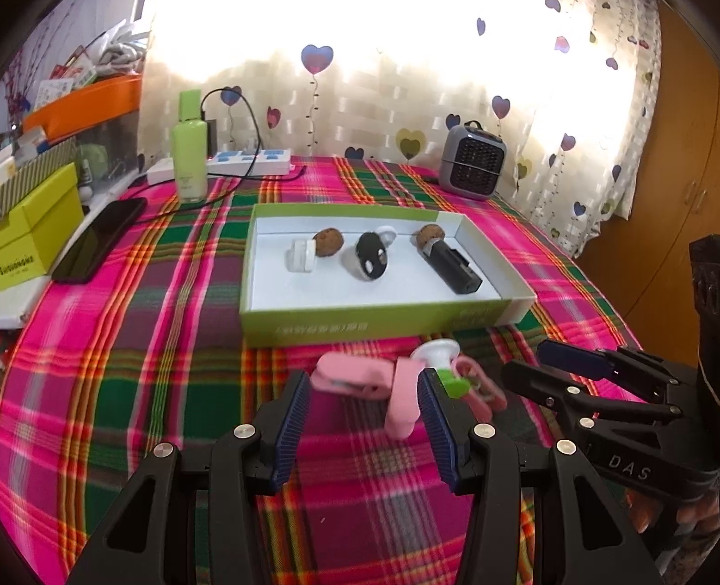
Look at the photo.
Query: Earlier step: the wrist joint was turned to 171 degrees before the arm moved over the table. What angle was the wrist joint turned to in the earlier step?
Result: 171 degrees
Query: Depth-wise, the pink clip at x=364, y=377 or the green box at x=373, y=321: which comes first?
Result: The pink clip, by the look of it.
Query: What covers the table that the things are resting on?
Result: A colorful plaid tablecloth
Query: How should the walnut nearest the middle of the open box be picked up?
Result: Close the jaws gently around its sides so that it doesn't roll or slip away.
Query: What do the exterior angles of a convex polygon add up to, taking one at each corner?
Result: They always add up to 360 degrees.
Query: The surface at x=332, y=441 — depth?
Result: About 143 mm from the camera.
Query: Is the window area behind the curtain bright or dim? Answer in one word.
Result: Bright
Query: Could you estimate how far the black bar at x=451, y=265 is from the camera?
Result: About 260 mm from the camera.
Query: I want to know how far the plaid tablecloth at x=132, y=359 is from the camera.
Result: Maybe 150 mm.
